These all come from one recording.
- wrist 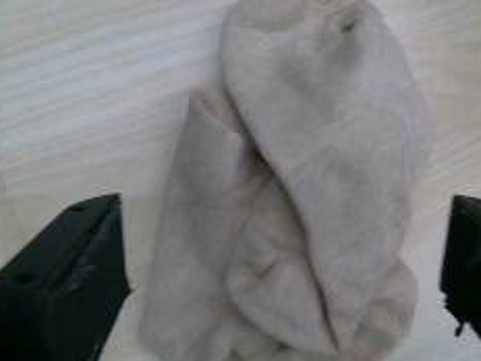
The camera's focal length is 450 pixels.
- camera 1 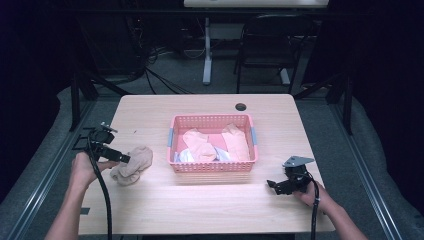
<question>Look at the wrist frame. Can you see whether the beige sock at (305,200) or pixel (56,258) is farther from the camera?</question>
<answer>It's the beige sock at (305,200).</answer>
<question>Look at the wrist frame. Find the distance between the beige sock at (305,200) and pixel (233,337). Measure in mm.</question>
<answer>Somewhere around 61 mm.</answer>
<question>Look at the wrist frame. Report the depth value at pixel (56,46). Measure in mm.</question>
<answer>About 187 mm.</answer>
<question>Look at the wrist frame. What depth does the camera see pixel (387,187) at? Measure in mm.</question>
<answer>Roughly 173 mm from the viewpoint.</answer>
